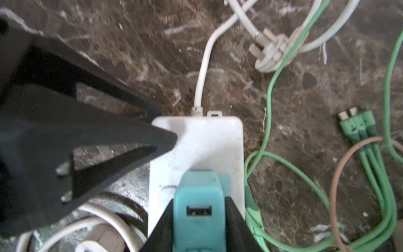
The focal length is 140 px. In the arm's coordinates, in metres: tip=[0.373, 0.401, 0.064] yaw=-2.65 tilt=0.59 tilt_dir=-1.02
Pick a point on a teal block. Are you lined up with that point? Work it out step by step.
Teal block: at (199, 196)
Where the gripper would land: (199, 205)
Gap right in the image ≈ 0.002 m
Gap up in the image ≈ 0.014 m
Image right, in the arm's axes = (cos(yaw), sin(yaw)) = (cos(-2.65), sin(-2.65)) = (-0.882, -0.472)
Image up, in the arm's axes = (-sin(yaw), cos(yaw)) = (0.472, -0.882)
Move = gap right × image right + gap up × image up = 0.002 × (-0.882, -0.472) + 0.014 × (0.472, -0.882) = (0.005, -0.013) m
New position = tip + move = (0.373, 0.401) + (0.005, -0.013) = (0.378, 0.388) m
Distance to move = √(0.005² + (-0.013)²) = 0.014 m
Lined up (within 0.02 m)? 0.014 < 0.02, so yes
